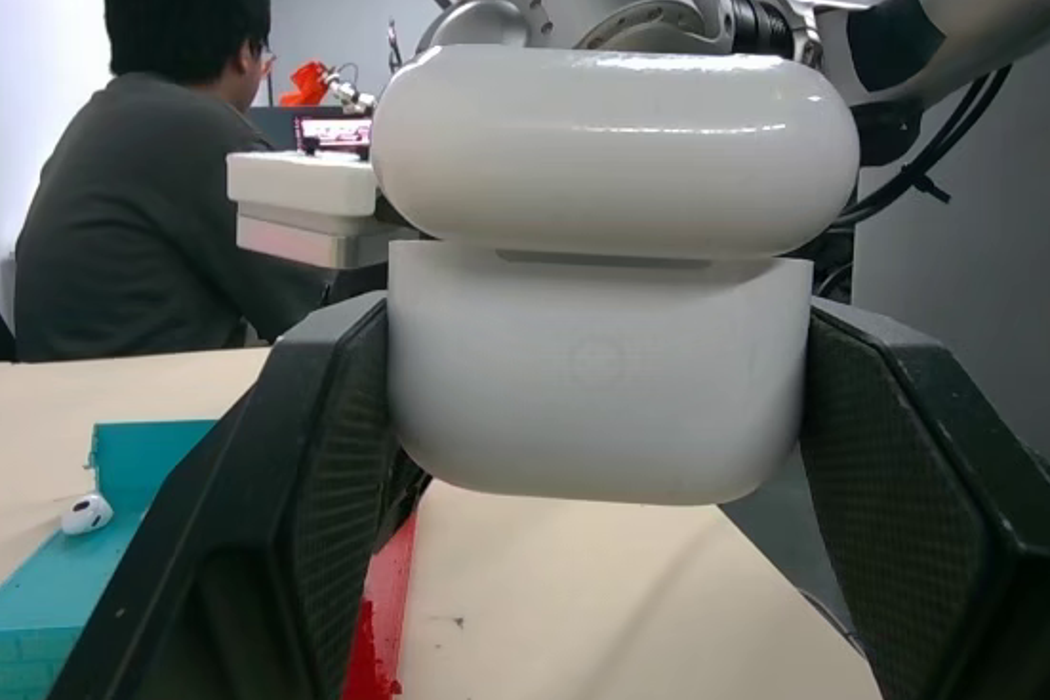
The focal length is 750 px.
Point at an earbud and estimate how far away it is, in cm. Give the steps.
Pixel: (90, 514)
Opposite edges: (61, 522), (108, 506)
Apparent span = sqrt((108 - 61)^2 + (522 - 506)^2) = 50 px
Actual span ≈ 2.2 cm
Depth = focal length * actual span / apparent span = 750 * 2.2 / 50 = 33.0 cm
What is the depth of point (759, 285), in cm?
8.3
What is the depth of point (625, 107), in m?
0.076
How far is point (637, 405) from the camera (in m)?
0.083
